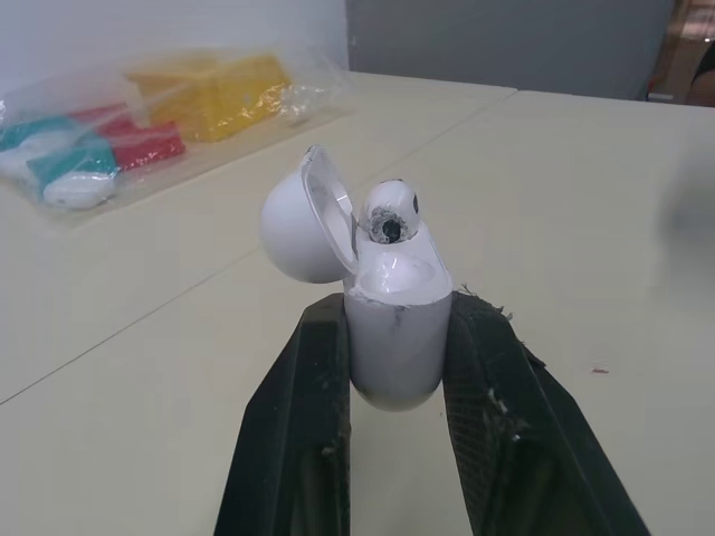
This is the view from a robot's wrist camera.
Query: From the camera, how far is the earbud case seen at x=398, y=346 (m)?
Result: The camera depth at the earbud case seen at x=398, y=346 is 0.077 m.
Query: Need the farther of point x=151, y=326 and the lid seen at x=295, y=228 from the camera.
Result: For point x=151, y=326 versus the lid seen at x=295, y=228, the deeper object is point x=151, y=326.
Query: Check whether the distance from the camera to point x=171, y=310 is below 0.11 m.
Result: no
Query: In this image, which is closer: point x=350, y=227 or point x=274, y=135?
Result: Between point x=350, y=227 and point x=274, y=135, the one closer to the camera is point x=350, y=227.
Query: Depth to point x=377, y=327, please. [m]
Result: Point x=377, y=327 has a depth from the camera of 0.075 m.
